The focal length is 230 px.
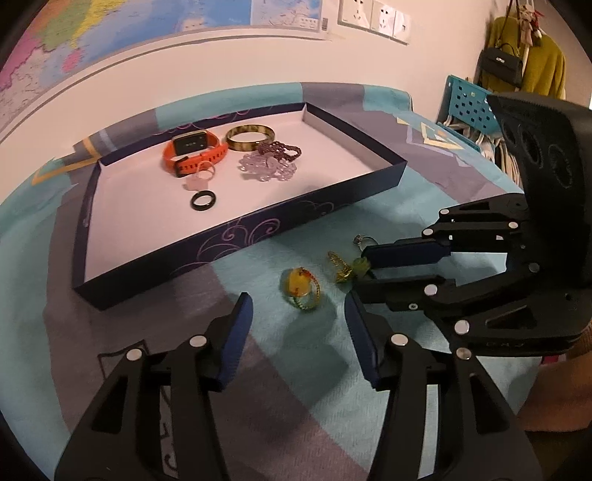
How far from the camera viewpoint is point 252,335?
0.390ft

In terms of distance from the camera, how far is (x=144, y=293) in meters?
0.125

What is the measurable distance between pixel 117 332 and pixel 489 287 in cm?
21.2

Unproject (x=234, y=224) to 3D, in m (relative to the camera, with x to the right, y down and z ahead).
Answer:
(-0.038, -0.009, 0.133)

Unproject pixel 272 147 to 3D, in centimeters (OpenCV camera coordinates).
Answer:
(-2.5, -9.1, 21.3)

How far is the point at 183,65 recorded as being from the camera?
0.229 meters

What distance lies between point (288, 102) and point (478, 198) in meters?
0.342

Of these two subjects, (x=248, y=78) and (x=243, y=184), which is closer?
(x=243, y=184)

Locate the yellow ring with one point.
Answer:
(300, 287)

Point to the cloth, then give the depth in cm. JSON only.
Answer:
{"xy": [296, 370], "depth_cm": 10.8}

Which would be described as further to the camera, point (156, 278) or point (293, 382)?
point (156, 278)

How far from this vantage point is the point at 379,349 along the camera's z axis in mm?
72

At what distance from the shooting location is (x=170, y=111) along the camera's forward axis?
255mm

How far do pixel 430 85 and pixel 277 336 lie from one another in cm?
85.1

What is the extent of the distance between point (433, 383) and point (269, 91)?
1.353 feet

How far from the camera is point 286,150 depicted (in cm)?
24.8

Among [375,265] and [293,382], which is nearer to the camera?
[293,382]

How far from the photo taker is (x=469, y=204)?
5.30 inches

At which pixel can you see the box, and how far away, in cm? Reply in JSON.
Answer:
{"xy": [259, 237], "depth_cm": 15.8}

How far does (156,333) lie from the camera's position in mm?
110
